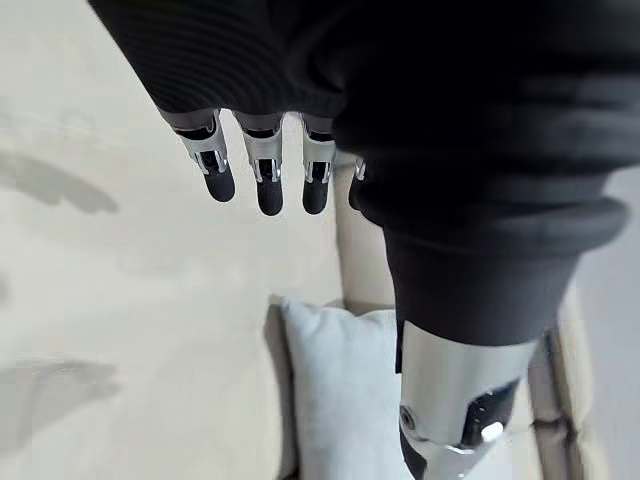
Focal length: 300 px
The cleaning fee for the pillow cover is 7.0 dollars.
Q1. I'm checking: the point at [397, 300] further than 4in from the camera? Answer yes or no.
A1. No

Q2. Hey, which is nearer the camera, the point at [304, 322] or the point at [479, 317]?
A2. The point at [479, 317]

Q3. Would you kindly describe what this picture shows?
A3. The picture shows a black and silver robotic hand held above a cream upholstered surface, with a pale pillow lying partly behind its thumb.

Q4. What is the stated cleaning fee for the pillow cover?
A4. 7.0 dollars

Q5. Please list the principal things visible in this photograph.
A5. A robotic hand, a pillow and a cream upholstered surface

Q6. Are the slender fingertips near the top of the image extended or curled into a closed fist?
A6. Extended

